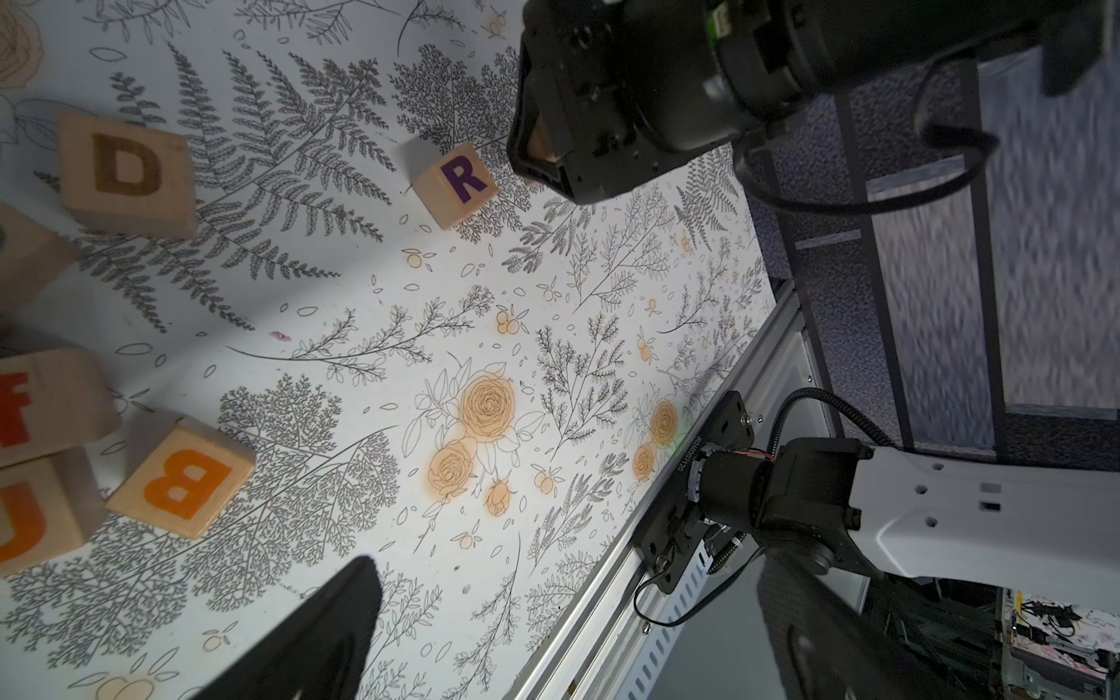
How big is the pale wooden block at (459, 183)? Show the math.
True span ≈ 3.9 cm
Opposite edges: (426, 206), (485, 166)
Span in pixels = √((485 - 426)² + (206 - 166)²) = 71 px
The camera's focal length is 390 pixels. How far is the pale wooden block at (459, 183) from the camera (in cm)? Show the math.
Depth = focal length × true span / span in pixels = 390 × 3.9 / 71 = 21.4 cm
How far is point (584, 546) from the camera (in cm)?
30.0
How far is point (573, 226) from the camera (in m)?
0.30
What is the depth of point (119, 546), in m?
0.15
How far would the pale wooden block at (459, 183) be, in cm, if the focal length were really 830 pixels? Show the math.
Depth = focal length × true span / span in pixels = 830 × 3.9 / 71 = 45.6 cm
